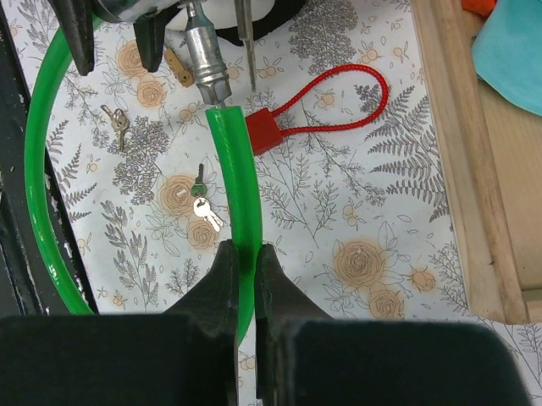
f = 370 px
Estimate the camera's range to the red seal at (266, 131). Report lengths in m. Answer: 0.325 m
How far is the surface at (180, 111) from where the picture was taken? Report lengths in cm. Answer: 34.7 cm
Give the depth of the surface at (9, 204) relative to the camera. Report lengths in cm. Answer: 33.8 cm
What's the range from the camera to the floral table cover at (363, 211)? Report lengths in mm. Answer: 330 mm
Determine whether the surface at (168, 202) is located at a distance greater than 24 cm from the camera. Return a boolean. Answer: true
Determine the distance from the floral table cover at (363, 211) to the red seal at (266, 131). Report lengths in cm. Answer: 11.2 cm
